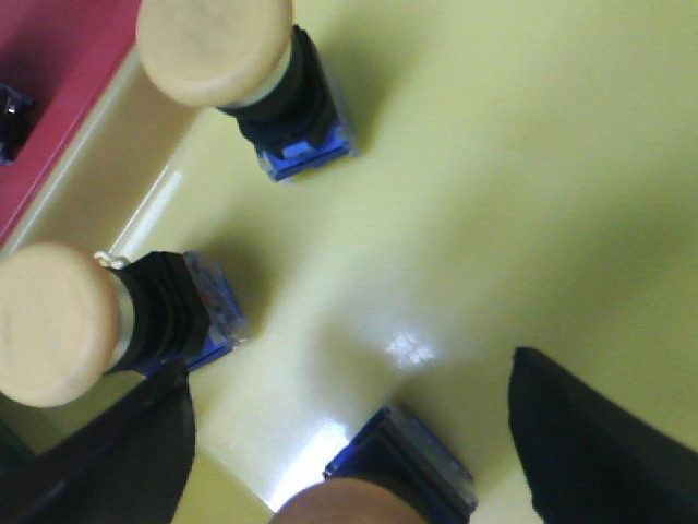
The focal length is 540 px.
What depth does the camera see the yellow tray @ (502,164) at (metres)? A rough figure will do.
0.18
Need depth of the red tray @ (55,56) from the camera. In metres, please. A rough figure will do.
0.23
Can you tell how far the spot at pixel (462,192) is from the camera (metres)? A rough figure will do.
0.18
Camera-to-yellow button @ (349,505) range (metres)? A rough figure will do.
0.09
